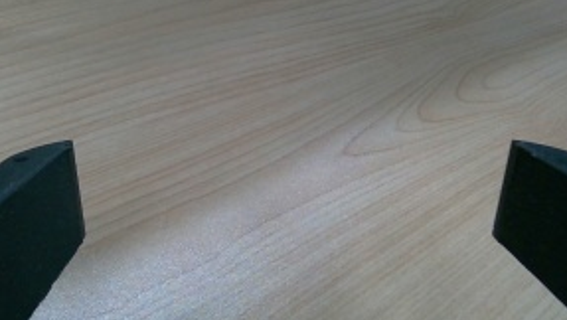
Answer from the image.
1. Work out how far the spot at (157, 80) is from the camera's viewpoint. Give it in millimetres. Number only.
153
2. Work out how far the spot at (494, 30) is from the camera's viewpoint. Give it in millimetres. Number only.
228
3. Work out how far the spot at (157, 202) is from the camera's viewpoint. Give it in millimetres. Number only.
118
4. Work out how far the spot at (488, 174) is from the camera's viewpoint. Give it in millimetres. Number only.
151
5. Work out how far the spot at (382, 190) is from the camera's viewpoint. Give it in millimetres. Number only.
137
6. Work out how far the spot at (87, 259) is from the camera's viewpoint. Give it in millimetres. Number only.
103
